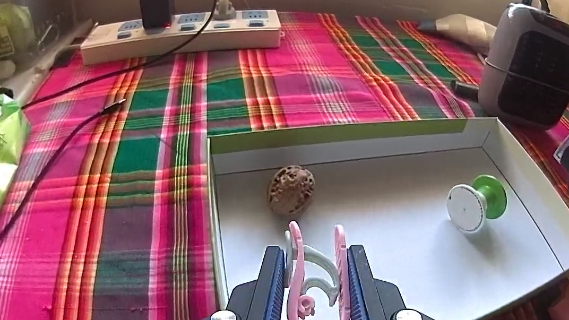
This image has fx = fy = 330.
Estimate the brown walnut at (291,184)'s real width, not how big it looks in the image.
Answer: Approximately 2.7 cm.
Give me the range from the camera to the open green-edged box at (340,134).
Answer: Roughly 22.4 cm.
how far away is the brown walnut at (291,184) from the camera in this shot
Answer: Estimated at 18.6 cm.
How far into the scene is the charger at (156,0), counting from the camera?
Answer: 31.4 cm, roughly.
